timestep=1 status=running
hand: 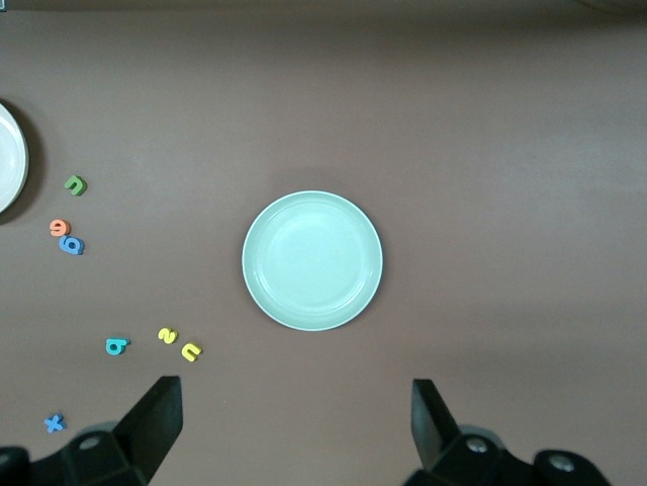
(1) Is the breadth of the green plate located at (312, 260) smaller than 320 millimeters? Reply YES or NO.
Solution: YES
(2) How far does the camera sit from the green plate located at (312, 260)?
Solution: From where the picture was taken, the green plate located at (312, 260) is about 574 millimeters away.
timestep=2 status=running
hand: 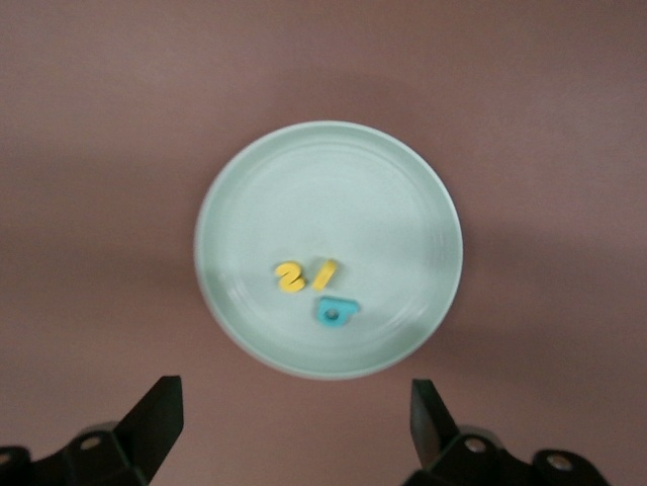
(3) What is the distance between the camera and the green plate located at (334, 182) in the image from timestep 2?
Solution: The distance between the lens and the green plate located at (334, 182) in the image from timestep 2 is 300 millimeters.
